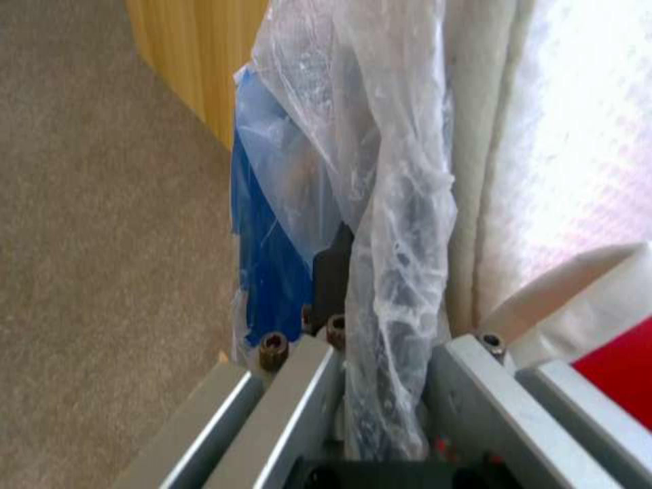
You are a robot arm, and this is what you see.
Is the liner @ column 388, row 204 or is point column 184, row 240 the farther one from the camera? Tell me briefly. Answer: Point column 184, row 240 lies farther out.
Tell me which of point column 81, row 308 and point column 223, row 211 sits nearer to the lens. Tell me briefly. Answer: Point column 81, row 308 is in front.
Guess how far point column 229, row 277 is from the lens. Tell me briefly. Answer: The camera is 19.1 in from point column 229, row 277.
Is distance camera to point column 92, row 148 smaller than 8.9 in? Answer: No
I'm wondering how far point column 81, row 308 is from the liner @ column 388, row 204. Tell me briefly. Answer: I'd say 18.8 in.
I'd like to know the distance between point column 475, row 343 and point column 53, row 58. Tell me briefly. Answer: Close to 30.2 in.
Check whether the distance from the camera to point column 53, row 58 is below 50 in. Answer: Yes
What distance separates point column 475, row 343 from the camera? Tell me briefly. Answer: Around 3.6 in.
